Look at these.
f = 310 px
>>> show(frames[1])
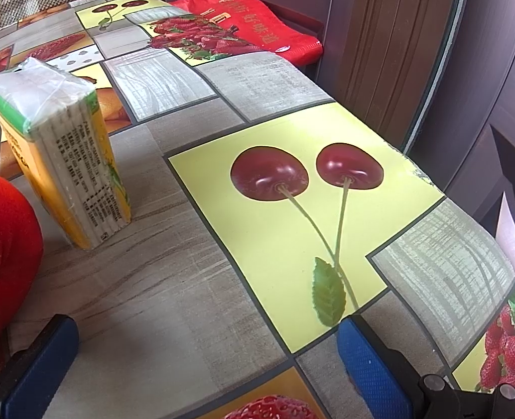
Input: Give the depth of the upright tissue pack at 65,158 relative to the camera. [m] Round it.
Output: 0.08
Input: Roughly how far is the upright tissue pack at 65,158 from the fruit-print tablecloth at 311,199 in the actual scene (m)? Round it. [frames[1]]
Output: 0.11
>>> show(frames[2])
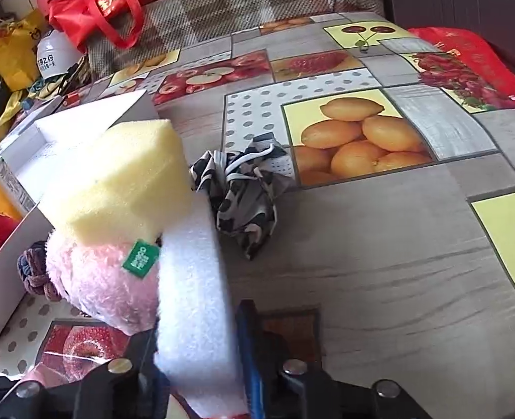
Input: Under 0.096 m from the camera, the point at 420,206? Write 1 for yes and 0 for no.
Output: 0
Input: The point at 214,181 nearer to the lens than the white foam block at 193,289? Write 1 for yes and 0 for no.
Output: 0
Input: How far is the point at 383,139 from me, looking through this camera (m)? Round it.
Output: 0.21
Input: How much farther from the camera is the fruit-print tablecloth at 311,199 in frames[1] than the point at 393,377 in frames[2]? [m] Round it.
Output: 0.05
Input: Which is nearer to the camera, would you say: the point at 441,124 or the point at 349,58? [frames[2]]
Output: point at 441,124
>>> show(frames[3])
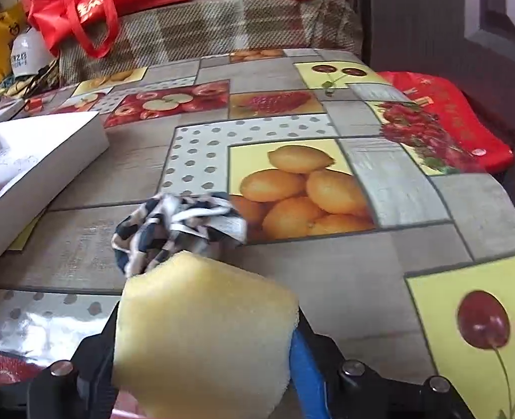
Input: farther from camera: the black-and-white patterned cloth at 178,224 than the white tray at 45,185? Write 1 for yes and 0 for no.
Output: 0
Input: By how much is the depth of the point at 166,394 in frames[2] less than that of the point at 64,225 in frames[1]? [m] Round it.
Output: 0.03
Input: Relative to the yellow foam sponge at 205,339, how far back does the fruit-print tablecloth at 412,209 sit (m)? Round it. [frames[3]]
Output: 0.11
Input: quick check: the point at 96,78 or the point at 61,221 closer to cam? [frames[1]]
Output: point at 61,221
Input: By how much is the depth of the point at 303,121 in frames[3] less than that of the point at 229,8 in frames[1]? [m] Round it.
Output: 0.27
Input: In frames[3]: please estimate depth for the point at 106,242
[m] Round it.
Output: 0.19
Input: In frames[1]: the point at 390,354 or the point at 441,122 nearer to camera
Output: point at 390,354
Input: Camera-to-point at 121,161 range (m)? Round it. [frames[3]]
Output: 0.28
